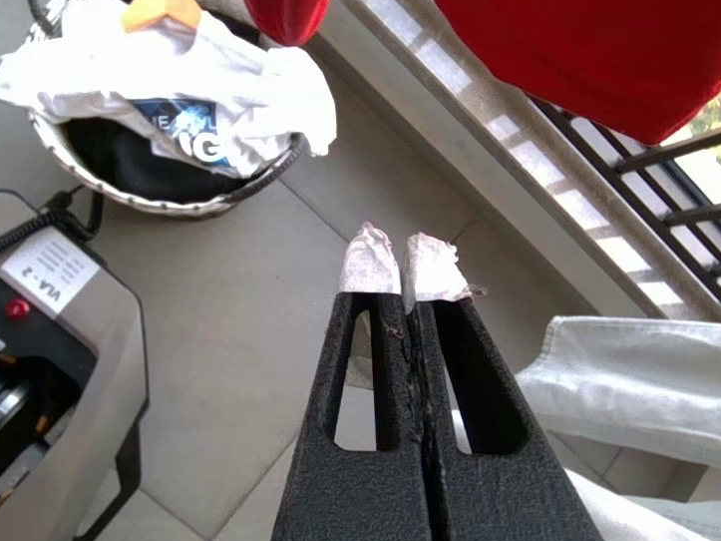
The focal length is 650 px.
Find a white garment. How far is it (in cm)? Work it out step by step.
Position in the image: (217, 97)
Endpoints: (44, 41), (335, 129)
Apparent span = sqrt((335 - 44)^2 + (129 - 41)^2) = 304 px
Physical span ≈ 40.5 cm
Depth = focal length * physical span / apparent span = 650 * 40.5 / 304 = 86.6 cm
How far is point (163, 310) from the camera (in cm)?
118.6
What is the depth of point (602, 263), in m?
1.087
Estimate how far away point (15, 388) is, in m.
0.966
